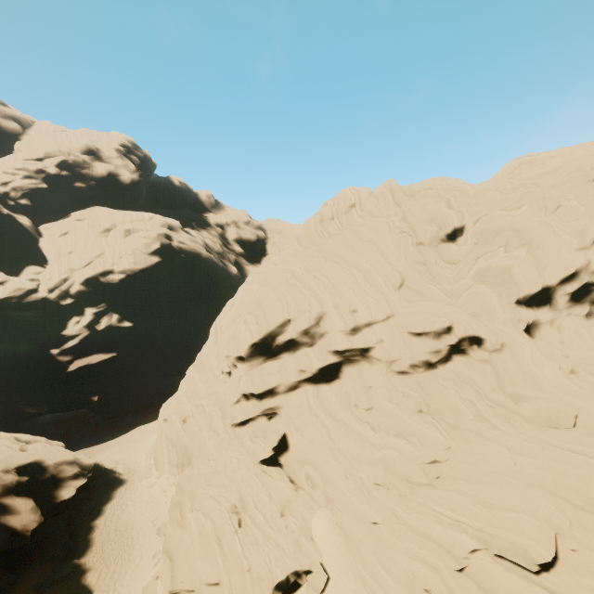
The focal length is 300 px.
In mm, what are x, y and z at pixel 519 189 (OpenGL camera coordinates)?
(20547, 9909, -27453)

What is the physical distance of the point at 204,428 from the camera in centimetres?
3191

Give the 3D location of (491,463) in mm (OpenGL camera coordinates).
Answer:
(12337, -10570, -18844)

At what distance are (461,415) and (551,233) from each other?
16.0m

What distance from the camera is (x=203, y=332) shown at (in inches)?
2749

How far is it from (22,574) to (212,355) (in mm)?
22370

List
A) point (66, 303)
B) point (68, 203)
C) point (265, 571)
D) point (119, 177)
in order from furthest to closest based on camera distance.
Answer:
point (119, 177) > point (68, 203) > point (66, 303) > point (265, 571)

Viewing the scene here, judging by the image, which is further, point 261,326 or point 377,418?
point 261,326

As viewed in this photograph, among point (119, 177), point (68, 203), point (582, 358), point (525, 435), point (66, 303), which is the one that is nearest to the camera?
point (525, 435)

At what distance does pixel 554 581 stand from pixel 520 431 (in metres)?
8.18

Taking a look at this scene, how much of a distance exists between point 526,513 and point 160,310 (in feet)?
203

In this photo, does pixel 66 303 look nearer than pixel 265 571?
No

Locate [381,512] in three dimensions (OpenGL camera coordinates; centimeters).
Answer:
(549, -1394, -1919)

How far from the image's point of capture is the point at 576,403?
19.8 meters

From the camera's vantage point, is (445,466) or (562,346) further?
(562,346)

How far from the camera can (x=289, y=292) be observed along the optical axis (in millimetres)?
28547

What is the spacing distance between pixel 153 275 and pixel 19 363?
24.8 metres

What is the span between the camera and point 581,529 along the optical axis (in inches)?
587

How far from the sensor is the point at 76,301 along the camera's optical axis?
179ft

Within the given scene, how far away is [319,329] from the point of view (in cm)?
2734

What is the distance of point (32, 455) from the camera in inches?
1110

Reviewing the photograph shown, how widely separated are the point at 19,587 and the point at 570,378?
4094cm

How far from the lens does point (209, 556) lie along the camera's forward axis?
18.2 m
